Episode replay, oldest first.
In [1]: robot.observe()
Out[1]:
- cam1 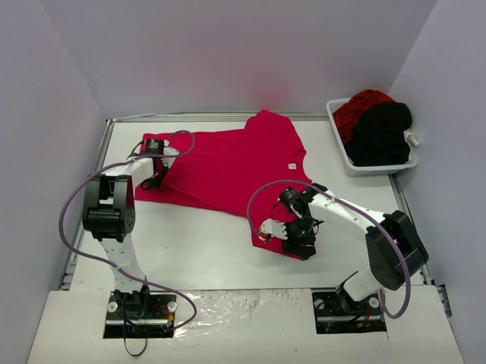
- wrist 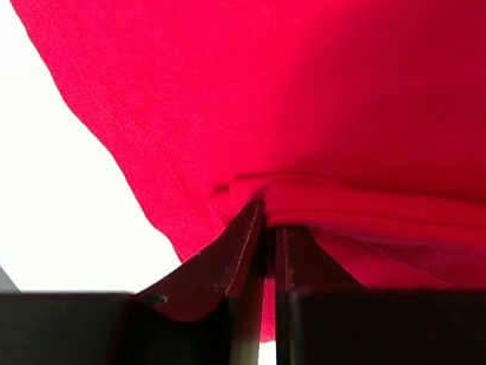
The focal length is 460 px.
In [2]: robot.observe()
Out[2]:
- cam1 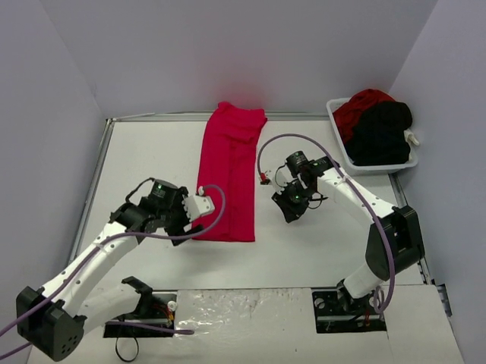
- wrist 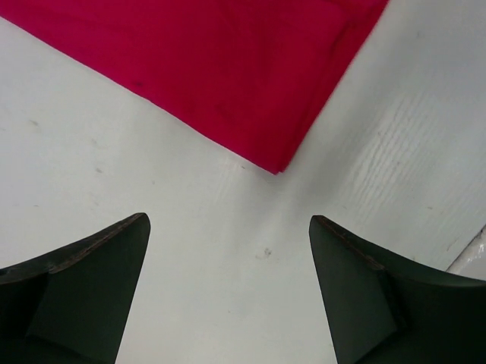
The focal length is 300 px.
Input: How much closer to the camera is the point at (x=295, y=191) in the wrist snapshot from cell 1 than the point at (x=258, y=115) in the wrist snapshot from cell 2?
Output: 0.107 metres
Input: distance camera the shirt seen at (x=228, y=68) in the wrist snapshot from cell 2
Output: 0.240 metres
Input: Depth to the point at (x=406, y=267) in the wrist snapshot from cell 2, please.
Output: 0.082 metres
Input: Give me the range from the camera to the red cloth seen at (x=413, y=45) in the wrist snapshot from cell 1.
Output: 0.110 metres
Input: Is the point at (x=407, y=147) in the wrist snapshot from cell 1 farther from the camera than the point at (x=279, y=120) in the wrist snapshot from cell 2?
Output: Nope
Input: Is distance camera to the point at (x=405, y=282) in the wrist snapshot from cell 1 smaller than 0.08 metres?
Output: Nope
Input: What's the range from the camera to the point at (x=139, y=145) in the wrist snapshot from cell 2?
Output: 0.285 metres
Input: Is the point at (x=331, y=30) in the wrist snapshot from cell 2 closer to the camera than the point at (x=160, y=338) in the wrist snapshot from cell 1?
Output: Nope
